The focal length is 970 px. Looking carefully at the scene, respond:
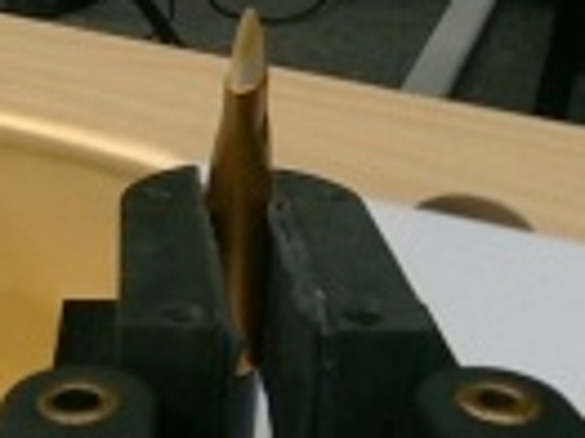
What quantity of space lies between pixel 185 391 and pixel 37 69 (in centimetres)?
41.3

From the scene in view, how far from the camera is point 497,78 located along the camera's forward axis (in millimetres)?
1572

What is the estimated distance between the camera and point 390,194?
397mm

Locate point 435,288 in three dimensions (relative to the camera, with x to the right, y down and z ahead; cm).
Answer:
(4.5, 2.2, 32.7)

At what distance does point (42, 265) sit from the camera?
0.23 m

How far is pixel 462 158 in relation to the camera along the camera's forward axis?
416 millimetres

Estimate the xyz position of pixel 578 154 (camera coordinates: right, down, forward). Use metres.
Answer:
(0.115, -0.027, 0.418)

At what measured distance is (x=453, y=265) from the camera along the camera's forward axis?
0.33m

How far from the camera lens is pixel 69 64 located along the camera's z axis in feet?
1.53

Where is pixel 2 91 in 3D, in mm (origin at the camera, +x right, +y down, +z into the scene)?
(-140, -61, 450)

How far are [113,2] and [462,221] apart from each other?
150.1 cm

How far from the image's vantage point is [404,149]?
0.42 metres

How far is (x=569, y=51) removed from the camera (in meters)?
0.97

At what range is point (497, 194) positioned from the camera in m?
0.40
